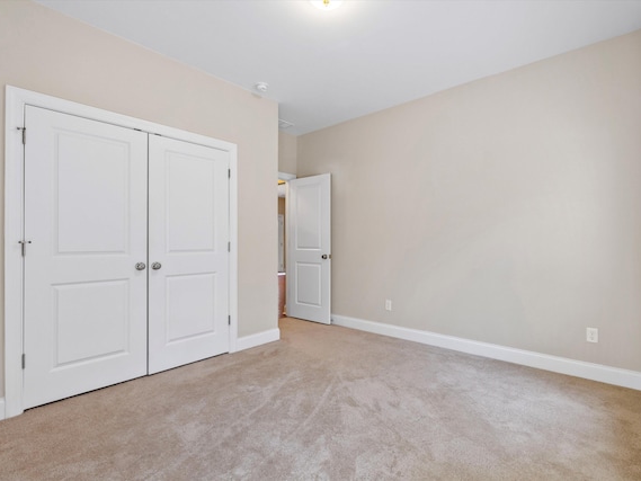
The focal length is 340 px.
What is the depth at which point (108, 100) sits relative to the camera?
2.74 metres

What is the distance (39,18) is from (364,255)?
11.8ft

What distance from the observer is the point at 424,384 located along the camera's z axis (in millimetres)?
2649

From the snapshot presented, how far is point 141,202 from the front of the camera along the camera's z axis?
2885 mm

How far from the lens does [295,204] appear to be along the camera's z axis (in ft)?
16.6

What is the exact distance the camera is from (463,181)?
11.3 ft

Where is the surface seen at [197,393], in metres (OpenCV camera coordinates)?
(-0.90, 1.13, 2.55)

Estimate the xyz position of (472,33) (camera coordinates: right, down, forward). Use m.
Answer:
(1.19, -1.62, 2.63)

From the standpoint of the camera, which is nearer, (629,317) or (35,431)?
(35,431)

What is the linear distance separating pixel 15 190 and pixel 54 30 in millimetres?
1173

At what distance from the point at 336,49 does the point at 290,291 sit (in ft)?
11.0

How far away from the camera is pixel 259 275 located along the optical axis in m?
3.79

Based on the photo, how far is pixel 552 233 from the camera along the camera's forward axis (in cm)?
289

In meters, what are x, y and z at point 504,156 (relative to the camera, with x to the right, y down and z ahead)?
(1.74, -0.80, 3.18)

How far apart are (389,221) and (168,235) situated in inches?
95.0

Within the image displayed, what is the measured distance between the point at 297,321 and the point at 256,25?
11.7ft

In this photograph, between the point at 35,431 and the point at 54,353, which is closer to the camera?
the point at 35,431

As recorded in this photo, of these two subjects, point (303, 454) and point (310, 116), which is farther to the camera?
point (310, 116)

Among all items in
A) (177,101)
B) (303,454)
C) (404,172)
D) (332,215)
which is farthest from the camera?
(332,215)

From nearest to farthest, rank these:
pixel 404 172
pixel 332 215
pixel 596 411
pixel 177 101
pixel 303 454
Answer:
pixel 303 454 → pixel 596 411 → pixel 177 101 → pixel 404 172 → pixel 332 215

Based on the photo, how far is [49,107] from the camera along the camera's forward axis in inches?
95.7

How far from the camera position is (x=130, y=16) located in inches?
99.3

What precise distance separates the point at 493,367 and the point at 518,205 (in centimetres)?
148
